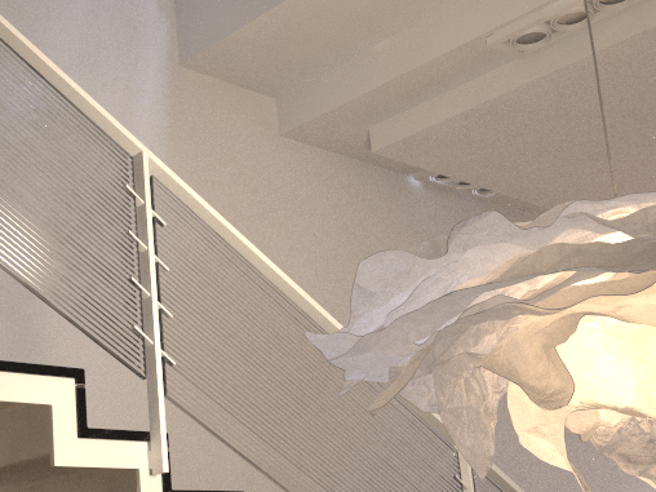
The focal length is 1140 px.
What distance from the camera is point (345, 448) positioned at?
3.85m

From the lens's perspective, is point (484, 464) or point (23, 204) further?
point (23, 204)

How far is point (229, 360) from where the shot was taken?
3560 millimetres

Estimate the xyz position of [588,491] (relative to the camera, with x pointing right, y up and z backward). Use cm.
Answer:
(43, -41, -194)

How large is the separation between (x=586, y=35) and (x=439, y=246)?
10.9 ft

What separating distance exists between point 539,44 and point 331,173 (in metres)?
1.31

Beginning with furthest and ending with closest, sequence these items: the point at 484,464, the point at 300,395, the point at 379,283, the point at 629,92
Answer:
the point at 629,92, the point at 300,395, the point at 484,464, the point at 379,283

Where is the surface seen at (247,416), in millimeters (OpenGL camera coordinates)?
(-252, -534, -3549)

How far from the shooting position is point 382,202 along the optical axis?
603 centimetres

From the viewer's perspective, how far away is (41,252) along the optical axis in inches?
124

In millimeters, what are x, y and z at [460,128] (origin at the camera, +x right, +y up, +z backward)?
(606, 540, -5408)

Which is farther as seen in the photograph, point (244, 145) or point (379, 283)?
point (244, 145)

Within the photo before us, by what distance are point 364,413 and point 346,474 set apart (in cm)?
25

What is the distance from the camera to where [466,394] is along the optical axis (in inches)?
83.4

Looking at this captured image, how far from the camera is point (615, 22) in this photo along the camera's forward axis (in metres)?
4.78

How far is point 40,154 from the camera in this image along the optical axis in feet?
10.6

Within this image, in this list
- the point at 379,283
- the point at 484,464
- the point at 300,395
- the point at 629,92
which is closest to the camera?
the point at 379,283

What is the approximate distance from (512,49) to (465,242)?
324cm

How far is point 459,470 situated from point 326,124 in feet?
6.35

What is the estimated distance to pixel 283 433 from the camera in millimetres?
3647

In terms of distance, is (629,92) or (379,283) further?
(629,92)

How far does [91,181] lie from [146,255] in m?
0.28

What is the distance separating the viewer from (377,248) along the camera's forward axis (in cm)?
589
